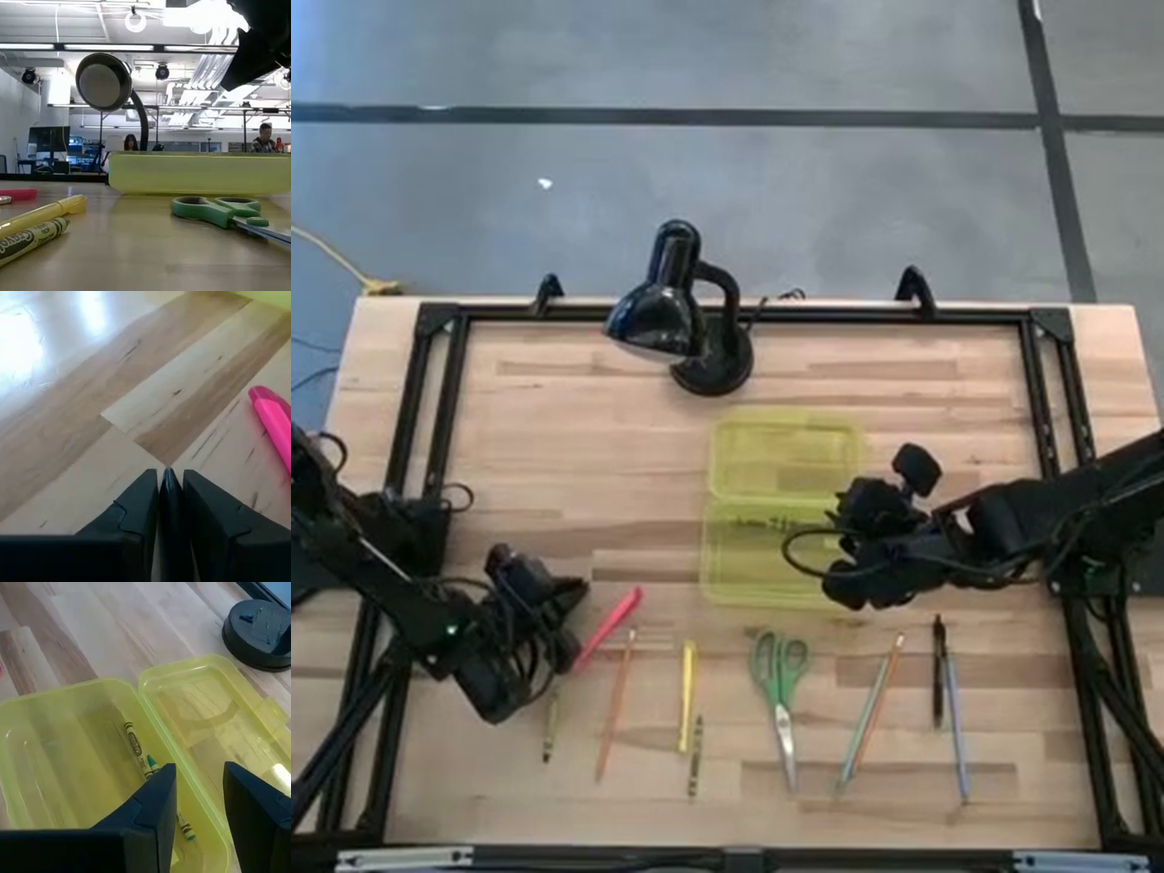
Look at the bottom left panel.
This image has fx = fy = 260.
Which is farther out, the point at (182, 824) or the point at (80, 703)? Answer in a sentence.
Of the point at (182, 824) and the point at (80, 703), the one with the larger depth is the point at (80, 703).
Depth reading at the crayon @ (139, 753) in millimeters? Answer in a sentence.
In this image, the depth of the crayon @ (139, 753) is roughly 277 millimetres.
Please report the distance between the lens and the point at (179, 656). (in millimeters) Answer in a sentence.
Seen from the camera, the point at (179, 656) lies at a depth of 358 millimetres.
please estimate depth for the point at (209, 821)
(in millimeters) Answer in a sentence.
The point at (209, 821) sits 227 millimetres from the camera.
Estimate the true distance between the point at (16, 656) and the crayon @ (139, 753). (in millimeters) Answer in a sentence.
As the crow flies, the point at (16, 656) to the crayon @ (139, 753) is 195 millimetres.
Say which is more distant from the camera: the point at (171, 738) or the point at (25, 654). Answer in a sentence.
Of the pair the point at (171, 738) and the point at (25, 654), the one farther out is the point at (25, 654).
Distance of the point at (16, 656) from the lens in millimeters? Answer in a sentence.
In camera coordinates, the point at (16, 656) has a depth of 332 millimetres.
